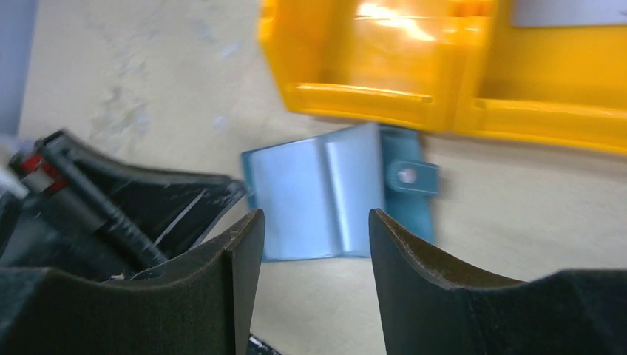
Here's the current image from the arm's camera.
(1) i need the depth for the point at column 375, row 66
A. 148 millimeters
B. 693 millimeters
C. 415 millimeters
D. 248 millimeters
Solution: D
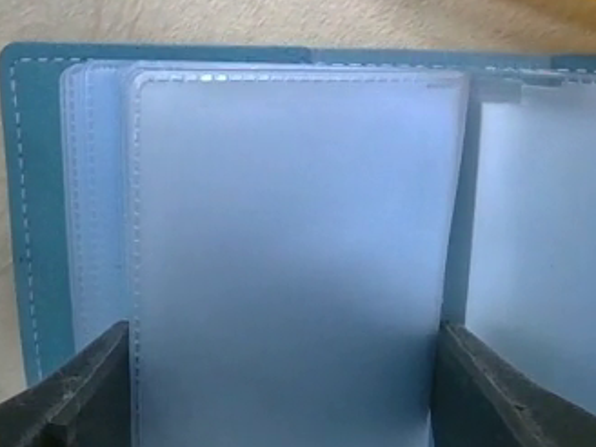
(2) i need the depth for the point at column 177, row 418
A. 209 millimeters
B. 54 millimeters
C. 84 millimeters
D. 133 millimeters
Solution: D
